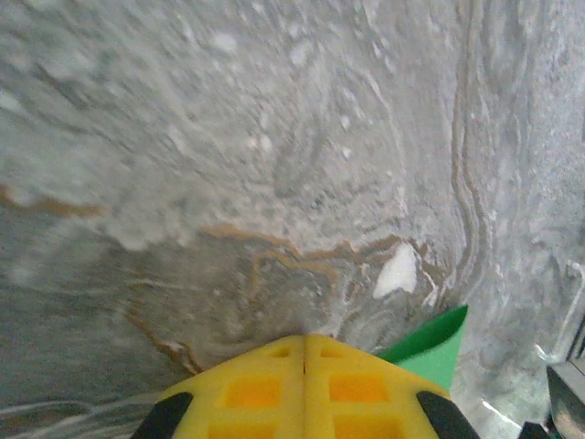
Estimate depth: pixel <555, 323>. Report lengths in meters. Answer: Close to 0.263m.
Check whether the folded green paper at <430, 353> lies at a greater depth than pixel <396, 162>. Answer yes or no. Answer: Yes
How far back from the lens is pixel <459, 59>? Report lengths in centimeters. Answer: Depth: 9.8cm.
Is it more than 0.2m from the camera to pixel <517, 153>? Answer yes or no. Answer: No
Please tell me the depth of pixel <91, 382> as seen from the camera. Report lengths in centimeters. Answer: That's 6.2cm.
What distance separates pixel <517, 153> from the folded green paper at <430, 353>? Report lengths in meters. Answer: Around 0.083m, point to point.
